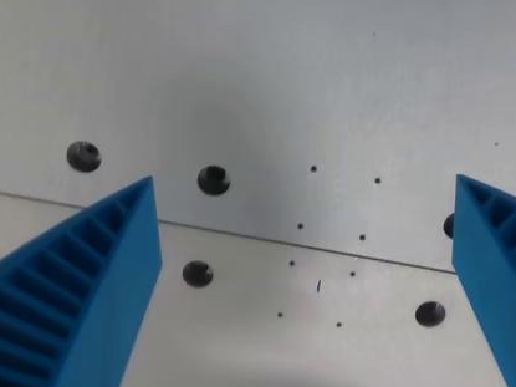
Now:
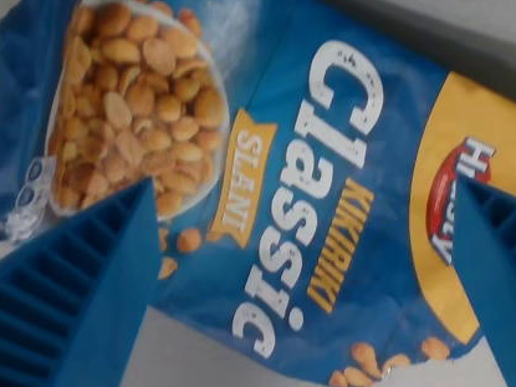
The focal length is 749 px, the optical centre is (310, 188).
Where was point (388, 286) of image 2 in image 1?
out of view
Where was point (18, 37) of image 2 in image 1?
out of view
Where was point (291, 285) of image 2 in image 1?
out of view
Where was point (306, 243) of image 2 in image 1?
out of view
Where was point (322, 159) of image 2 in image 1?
out of view
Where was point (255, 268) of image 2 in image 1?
out of view
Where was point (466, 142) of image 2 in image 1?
out of view
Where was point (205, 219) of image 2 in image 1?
out of view
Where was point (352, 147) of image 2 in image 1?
out of view
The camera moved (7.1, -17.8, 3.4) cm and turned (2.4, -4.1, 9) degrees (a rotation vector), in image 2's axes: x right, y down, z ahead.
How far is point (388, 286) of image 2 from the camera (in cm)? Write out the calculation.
Match in image 1: out of view, so can't triangulate
Depth ≈ 28.2 cm
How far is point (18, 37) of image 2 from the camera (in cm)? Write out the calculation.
Match in image 1: out of view, so can't triangulate
Depth ≈ 23.9 cm
